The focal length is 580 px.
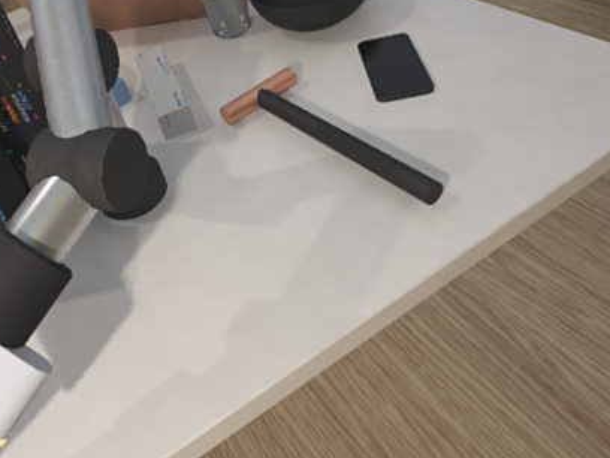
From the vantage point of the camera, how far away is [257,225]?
609 millimetres

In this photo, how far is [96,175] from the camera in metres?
0.39

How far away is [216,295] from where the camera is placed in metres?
0.56

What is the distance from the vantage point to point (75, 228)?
0.41 meters

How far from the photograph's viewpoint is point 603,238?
57.08 inches

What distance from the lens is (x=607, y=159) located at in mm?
618

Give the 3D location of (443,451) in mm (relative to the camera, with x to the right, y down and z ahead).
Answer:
(239, 393, 1183)

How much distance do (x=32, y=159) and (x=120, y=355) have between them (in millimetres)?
206

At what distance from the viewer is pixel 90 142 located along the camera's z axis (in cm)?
39.3

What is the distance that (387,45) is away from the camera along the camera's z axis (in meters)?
0.79

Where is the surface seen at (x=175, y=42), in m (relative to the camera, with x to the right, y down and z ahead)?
(-0.213, -0.306, 0.914)

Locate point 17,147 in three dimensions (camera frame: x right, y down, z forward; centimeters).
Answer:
(-34.4, -9.5, 65.1)

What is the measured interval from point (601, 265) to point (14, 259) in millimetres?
1319

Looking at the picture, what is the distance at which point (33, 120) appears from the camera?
639mm
